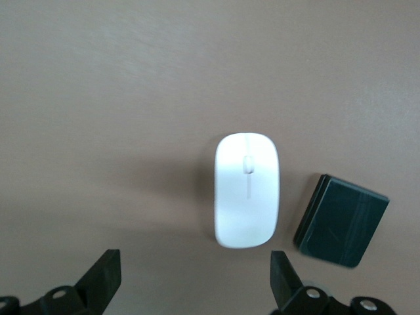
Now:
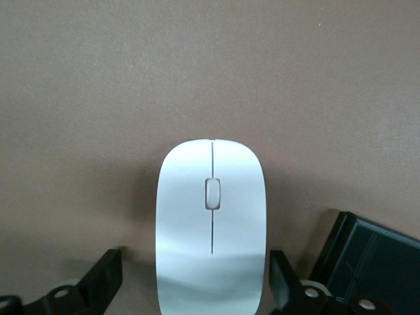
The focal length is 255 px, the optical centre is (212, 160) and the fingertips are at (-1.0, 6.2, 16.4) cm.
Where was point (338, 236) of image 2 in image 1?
[320, 189]
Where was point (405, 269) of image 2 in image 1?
[359, 207]
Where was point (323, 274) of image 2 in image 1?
[311, 212]
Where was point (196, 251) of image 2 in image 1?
[239, 200]
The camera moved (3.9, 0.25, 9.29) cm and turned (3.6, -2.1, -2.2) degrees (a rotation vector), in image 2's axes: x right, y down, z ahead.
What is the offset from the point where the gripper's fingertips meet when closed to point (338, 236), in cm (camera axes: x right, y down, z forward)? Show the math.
In image 1: (320, 189)
Lens distortion: small
With the camera's turn undone = (320, 189) rotated by (-3.6, 2.1, 2.2) degrees = (331, 210)
Shift in y = 210 - 236 = -26 px
Pixels from centre = 210 - 160 = 50 px
Depth = (focal length * move down - pixels from centre * move ahead) / shift = (255 * 0.25 - 50 * 9.29) / (-26) = (63.75 - 464.5) / (-26) = -400.75 / (-26) = 15.4 cm
Right of the camera = (x - centre x) * depth / focal length = (338 - 212) * 15.4 / 255 = 7.6 cm
Down from the camera = (y - centre y) * depth / focal length = (236 - 160) * 15.4 / 255 = 4.6 cm
From the fingertips = (right, down, depth) - fingertips = (7.6, 4.6, 15.4) - (-1.0, 6.2, 16.4) = (8.6, -1.6, -1.0) cm
Is that point where the fingertips would close? no
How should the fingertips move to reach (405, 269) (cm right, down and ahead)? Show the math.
In image 1: (359, 207)
Lens distortion: small
With the camera's turn undone = (359, 207) rotated by (-3.6, 2.1, 2.2) degrees = (372, 231)
Shift in y = 231 - 269 = -38 px
Pixels from centre = 231 - 160 = 71 px
Depth = (focal length * move down - pixels from centre * move ahead) / shift = (255 * 0.25 - 71 * 9.29) / (-38) = (63.75 - 659.59) / (-38) = -595.84 / (-38) = 15.7 cm
Right of the camera = (x - centre x) * depth / focal length = (405 - 212) * 15.7 / 255 = 11.9 cm
Down from the camera = (y - centre y) * depth / focal length = (269 - 160) * 15.7 / 255 = 6.7 cm
From the fingertips = (right, down, depth) - fingertips = (11.9, 6.7, 15.7) - (-1.0, 6.2, 16.4) = (12.9, 0.5, -0.7) cm
Is that point where the fingertips would close? no
